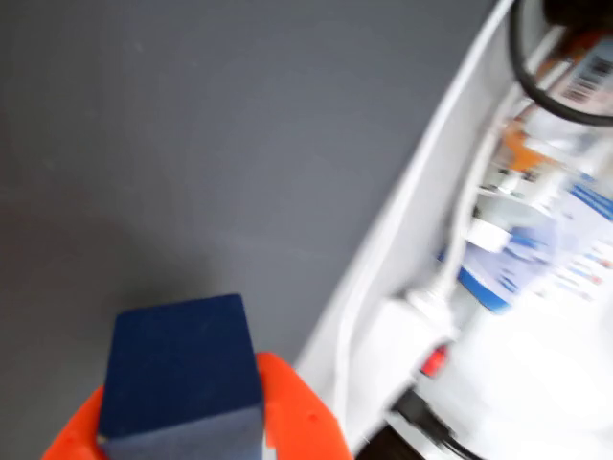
Which would the camera see as farther away: the spot at pixel (78, 102) or the dark mat at (212, 134)?
the dark mat at (212, 134)
What's the camera depth reading for the spot at pixel (156, 58)? Report lengths in metres.
0.107 m
Range to the spot at pixel (88, 136)? Report lengths in metres.
0.106 m
